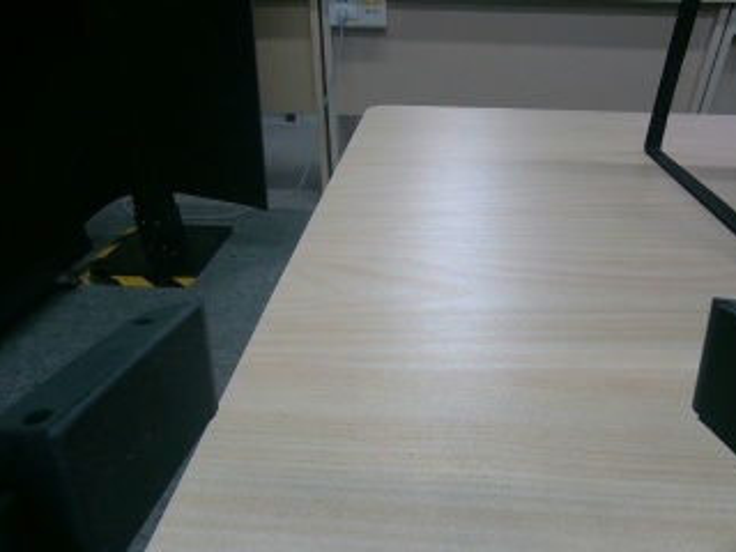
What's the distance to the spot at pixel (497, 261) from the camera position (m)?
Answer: 0.254 m
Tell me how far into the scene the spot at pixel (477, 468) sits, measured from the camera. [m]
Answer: 0.150 m
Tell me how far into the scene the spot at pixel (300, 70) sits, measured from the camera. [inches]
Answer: 63.5 in
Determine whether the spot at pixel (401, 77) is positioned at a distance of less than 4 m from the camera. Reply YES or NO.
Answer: YES
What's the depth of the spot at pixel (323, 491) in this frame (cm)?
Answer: 14.7 cm
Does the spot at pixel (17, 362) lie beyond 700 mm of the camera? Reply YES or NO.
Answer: YES
